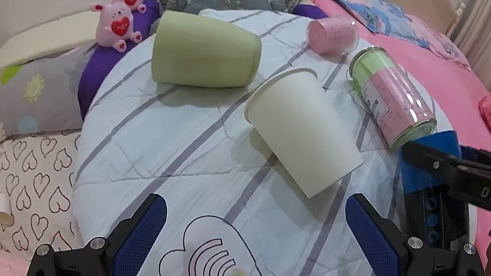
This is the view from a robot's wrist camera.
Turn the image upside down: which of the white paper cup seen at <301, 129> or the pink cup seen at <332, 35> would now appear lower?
the pink cup
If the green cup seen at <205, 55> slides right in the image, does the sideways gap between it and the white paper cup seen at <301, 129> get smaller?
yes
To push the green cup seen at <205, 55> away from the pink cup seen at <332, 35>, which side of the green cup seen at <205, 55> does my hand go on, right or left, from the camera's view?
right
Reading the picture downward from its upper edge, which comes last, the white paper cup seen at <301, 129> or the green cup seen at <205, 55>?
the white paper cup
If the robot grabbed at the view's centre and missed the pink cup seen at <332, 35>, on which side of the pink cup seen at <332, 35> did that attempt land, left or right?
left
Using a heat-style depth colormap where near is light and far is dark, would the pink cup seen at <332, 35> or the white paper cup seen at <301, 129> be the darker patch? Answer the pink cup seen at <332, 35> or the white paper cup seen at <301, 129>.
the pink cup
